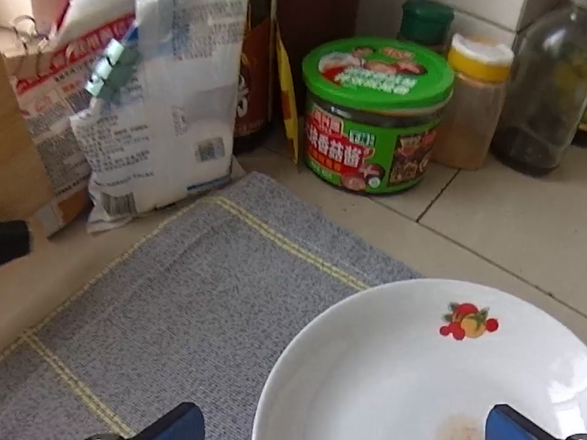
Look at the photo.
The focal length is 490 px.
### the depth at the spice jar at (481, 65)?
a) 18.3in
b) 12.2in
b

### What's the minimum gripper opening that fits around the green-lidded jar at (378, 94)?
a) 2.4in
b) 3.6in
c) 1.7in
b

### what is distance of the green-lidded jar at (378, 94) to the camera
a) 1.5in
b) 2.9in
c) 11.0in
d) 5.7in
c

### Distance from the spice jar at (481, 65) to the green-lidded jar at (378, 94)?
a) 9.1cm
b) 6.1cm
a

